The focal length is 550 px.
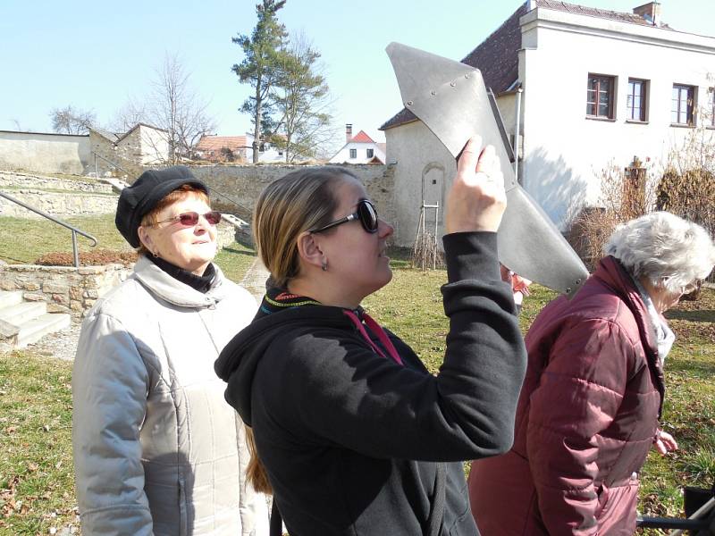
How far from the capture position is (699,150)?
13.3 meters

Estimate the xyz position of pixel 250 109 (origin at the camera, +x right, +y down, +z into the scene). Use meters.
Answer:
(-7.17, -10.65, 36.62)

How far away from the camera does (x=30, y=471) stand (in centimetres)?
391

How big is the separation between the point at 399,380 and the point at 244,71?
1484 inches

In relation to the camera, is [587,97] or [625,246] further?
[587,97]

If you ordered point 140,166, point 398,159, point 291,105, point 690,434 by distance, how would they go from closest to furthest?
point 690,434, point 398,159, point 140,166, point 291,105

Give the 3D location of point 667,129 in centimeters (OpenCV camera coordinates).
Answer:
(1046, -469, 1842)

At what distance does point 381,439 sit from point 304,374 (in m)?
0.18

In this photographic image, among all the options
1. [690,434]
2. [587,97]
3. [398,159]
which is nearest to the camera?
[690,434]

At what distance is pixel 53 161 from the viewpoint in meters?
28.6

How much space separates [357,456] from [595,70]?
62.5 ft

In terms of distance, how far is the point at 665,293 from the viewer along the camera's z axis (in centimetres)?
209

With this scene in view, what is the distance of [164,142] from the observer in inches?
1232

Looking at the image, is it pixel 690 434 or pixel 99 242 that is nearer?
pixel 690 434

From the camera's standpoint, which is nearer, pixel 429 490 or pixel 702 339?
pixel 429 490

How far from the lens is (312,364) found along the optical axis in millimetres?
1017

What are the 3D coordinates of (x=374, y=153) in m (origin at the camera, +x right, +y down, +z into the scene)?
(2.00, -13.21, 62.75)

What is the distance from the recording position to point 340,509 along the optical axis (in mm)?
1067

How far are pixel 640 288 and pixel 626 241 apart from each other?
19 centimetres

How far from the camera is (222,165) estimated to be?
2558 centimetres

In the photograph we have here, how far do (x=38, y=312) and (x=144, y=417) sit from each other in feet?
25.7

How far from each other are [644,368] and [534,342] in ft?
1.21

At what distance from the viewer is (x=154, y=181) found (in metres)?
2.16
